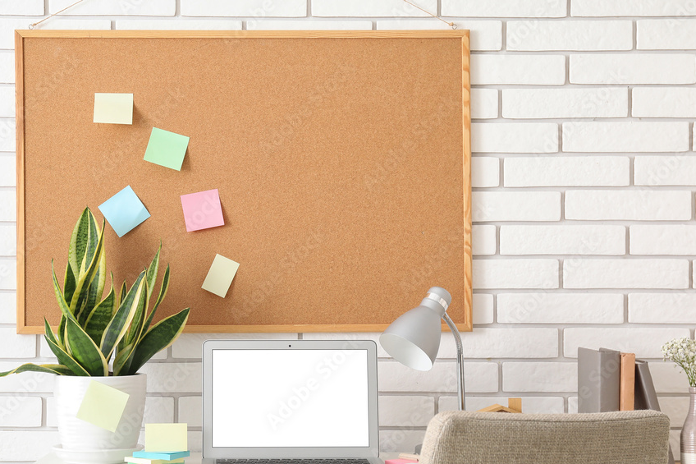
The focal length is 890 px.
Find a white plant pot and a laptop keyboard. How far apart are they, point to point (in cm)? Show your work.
White plant pot: pixel (91, 432), depth ≈ 163.6 cm
Laptop keyboard: pixel (292, 463), depth ≈ 161.8 cm
Gap across the image ≈ 37.6 cm
Depth gap = 163.6 - 161.8 = 1.8 cm
Total distance = sqrt(gap across the image^2 + depth gap^2) = sqrt(37.6^2 + 1.8^2) = 37.6 cm
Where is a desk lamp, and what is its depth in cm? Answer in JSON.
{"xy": [424, 337], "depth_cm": 154.4}
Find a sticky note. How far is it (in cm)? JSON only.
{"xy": [152, 461], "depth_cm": 160.6}
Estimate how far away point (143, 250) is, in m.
1.823
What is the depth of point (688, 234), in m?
1.852
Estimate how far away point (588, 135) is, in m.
1.855
